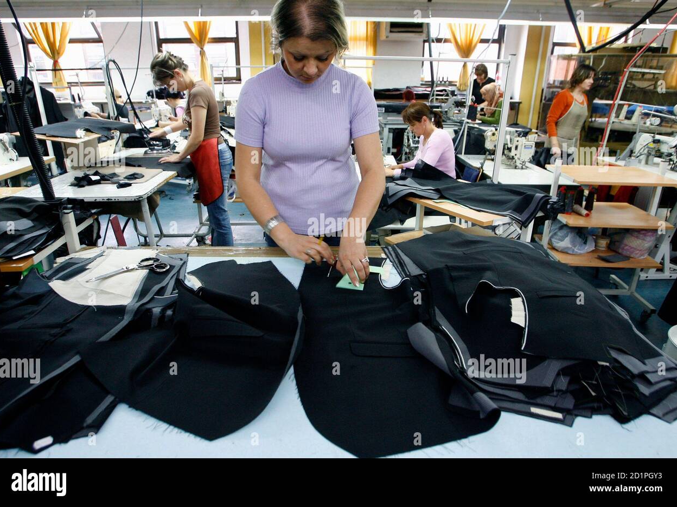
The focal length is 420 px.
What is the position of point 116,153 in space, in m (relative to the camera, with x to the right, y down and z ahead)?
(-1.83, -0.83, 3.47)

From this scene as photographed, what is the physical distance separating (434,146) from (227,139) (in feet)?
6.49

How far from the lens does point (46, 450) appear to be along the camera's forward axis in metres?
0.71

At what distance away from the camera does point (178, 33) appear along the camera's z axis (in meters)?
8.69

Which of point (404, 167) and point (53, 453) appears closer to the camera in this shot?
point (53, 453)

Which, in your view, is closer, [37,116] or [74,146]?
[74,146]

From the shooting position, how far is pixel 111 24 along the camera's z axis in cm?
821

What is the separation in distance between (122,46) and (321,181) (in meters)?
9.09

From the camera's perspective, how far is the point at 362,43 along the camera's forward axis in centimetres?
869

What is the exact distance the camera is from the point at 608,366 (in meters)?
0.82

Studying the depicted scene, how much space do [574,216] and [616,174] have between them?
33cm

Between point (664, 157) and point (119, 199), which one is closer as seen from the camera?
point (119, 199)

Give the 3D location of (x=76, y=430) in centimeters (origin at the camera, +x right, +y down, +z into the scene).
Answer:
(-46, 31, 74)

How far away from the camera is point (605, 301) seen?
38.2 inches

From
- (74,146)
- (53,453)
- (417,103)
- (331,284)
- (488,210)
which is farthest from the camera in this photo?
(417,103)

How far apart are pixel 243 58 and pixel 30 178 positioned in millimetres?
4975

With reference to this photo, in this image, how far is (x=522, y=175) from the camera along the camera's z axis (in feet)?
10.8

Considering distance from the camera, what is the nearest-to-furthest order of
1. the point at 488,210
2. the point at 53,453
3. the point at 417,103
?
1. the point at 53,453
2. the point at 488,210
3. the point at 417,103

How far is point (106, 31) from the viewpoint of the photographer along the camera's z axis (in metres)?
8.33

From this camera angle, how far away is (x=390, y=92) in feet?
21.7

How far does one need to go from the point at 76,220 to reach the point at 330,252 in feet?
3.88

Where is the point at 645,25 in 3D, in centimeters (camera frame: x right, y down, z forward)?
(219, -163, 301)

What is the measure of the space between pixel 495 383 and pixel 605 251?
2514 millimetres
